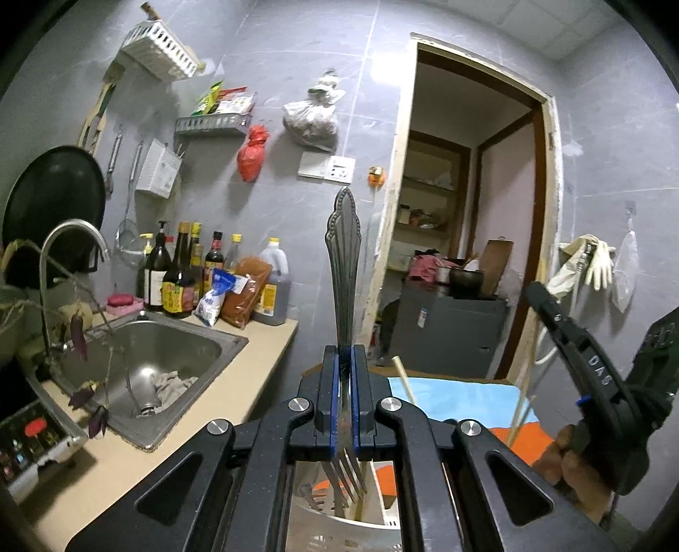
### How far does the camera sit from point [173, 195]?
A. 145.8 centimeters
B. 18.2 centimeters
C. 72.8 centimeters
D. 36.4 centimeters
C

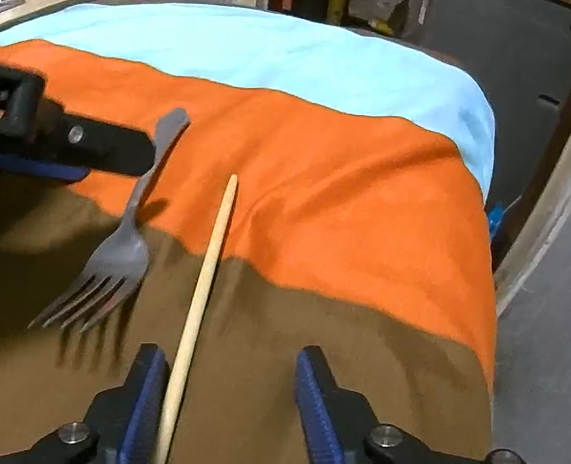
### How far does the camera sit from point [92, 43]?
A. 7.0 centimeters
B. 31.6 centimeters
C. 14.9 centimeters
B

